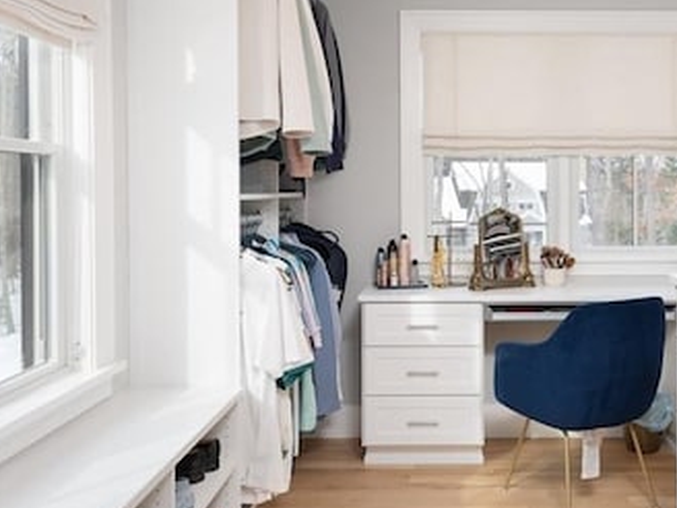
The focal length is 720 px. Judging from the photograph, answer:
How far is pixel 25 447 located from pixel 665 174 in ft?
10.2

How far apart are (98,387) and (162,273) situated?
41 centimetres

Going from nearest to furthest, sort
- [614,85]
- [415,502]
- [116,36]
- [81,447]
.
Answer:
[81,447] → [116,36] → [415,502] → [614,85]

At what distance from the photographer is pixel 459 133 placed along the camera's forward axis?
12.0 feet

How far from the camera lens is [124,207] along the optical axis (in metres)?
2.51

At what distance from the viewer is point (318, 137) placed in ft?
8.92

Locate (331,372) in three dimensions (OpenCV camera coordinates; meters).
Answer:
(-0.01, 0.46, 2.90)

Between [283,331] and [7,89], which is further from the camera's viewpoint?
[283,331]

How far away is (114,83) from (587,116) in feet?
7.54

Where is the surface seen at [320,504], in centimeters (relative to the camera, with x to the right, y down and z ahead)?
(-5, 98, 297)

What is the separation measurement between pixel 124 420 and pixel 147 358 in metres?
0.36

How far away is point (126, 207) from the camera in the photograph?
8.26ft

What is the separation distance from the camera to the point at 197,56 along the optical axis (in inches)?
96.1

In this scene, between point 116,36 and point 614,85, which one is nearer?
point 116,36

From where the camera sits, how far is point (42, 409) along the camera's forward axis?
2011 mm

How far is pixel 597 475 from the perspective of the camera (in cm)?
293

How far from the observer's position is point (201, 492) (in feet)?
7.67

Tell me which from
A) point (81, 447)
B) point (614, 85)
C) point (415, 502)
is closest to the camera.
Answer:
point (81, 447)

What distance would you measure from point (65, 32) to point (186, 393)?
45.5 inches

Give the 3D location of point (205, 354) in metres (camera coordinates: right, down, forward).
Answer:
(-0.43, 0.33, 2.54)

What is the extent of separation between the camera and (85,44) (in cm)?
225

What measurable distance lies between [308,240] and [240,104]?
0.93m

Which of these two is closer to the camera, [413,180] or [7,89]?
[7,89]
